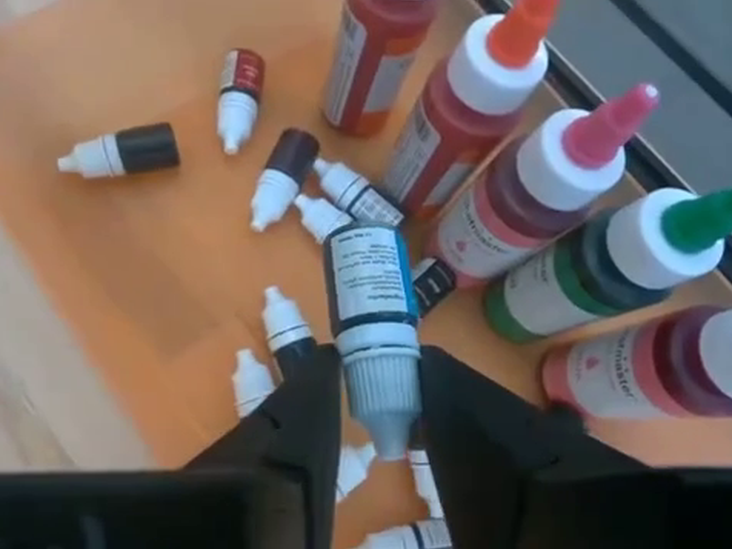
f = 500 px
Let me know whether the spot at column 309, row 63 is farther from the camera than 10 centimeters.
Yes.
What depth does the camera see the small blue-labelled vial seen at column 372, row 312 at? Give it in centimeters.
The camera is 10.0 centimeters from the small blue-labelled vial seen at column 372, row 312.
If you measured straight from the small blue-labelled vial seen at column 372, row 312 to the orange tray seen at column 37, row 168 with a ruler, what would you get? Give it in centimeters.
Somewhere around 18.9 centimeters.
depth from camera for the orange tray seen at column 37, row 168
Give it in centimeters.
The depth is 20.8 centimeters.
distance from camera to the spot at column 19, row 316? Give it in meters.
Approximately 0.189 meters.
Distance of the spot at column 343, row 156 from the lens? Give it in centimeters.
Approximately 24.0 centimeters.
